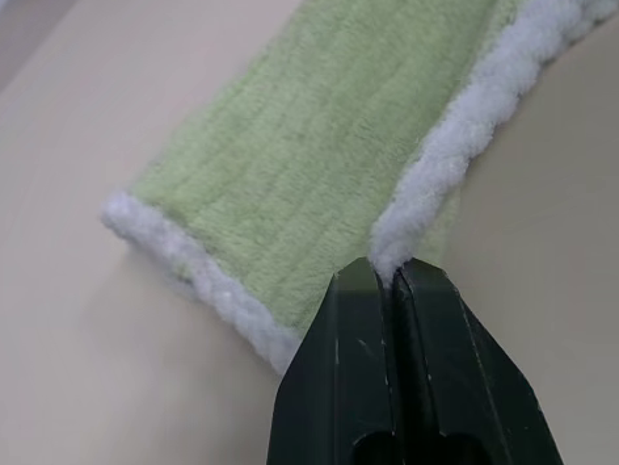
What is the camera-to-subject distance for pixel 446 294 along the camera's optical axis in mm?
76

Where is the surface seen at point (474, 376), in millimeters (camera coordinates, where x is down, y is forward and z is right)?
(18, 63, 20)

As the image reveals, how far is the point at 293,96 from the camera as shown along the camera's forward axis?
146mm

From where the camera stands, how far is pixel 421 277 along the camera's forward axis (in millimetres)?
82

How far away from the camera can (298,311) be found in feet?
0.36

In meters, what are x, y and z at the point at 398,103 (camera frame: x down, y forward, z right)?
(-0.033, 0.131, 0.023)

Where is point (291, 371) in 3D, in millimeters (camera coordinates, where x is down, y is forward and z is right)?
(18, 68, -2)

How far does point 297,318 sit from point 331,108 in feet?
0.20

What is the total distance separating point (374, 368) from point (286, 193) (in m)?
0.07

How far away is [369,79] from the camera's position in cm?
13.9

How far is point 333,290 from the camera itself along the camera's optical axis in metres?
0.08

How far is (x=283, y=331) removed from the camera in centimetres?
11.0

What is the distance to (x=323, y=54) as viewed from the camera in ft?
0.49

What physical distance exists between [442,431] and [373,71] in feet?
0.35

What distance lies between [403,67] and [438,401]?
101 mm

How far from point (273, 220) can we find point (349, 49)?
0.192 feet

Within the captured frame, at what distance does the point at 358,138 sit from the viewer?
0.423ft
